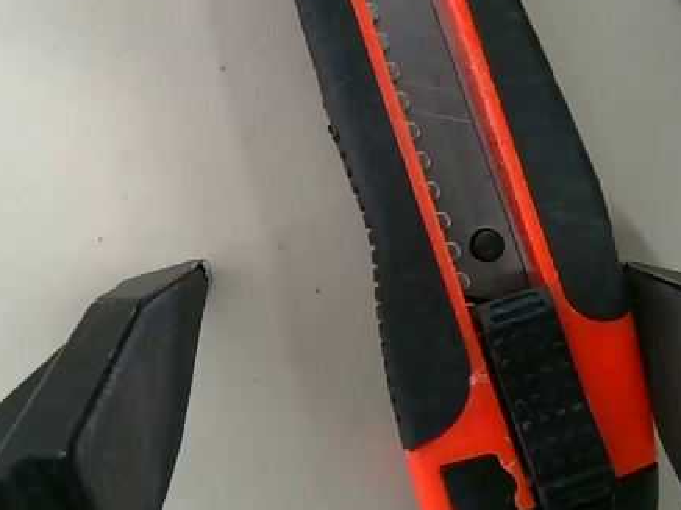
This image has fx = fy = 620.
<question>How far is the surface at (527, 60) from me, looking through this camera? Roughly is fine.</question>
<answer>0.09 metres</answer>
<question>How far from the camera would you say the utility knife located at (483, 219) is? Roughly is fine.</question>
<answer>0.09 metres</answer>
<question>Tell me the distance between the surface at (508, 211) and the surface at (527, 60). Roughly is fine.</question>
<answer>0.02 metres</answer>
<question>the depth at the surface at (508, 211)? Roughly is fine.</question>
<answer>0.09 metres</answer>
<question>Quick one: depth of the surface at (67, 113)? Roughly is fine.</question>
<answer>0.11 metres</answer>
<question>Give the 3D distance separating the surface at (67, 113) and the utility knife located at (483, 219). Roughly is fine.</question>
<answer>0.07 metres</answer>
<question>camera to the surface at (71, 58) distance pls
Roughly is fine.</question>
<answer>0.11 metres</answer>
